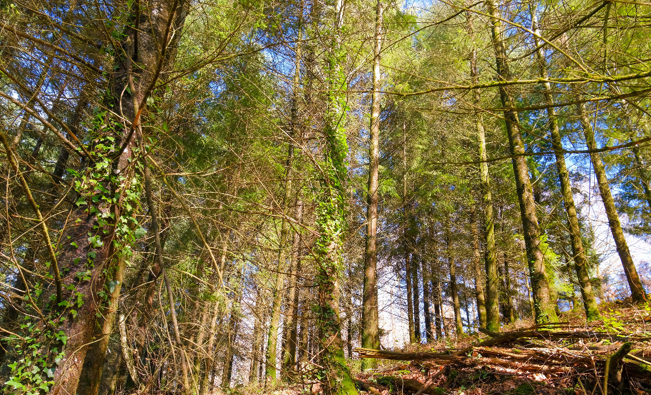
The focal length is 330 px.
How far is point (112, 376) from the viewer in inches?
480

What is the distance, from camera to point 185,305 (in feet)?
9.69

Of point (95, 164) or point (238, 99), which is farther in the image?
point (238, 99)

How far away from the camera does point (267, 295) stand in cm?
574

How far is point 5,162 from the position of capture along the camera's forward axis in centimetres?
442

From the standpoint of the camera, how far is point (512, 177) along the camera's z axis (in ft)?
42.5

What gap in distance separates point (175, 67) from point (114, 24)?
197 centimetres

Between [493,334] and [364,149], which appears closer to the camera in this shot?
[493,334]

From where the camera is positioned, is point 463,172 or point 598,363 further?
point 463,172

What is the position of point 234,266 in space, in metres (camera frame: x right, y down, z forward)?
(-1.18, 0.89, 4.18)

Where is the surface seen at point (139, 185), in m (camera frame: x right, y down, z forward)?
(-1.79, -0.12, 3.13)

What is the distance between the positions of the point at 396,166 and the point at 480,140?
585 cm

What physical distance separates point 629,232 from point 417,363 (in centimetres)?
1137

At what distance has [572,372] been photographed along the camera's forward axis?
11.9 ft

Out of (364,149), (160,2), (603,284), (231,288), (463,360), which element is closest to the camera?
(231,288)

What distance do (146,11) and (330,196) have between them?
316 cm

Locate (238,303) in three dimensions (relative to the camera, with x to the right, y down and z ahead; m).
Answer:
(-1.16, 1.39, 4.30)

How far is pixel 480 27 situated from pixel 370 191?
16.4 ft

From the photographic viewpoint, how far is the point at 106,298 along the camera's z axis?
9.54ft

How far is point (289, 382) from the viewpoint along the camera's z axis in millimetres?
6238

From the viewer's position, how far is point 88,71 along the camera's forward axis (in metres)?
3.20

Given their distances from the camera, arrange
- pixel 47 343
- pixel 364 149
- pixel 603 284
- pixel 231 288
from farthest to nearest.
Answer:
pixel 364 149 > pixel 603 284 > pixel 47 343 > pixel 231 288

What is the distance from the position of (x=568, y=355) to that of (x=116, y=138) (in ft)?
17.6
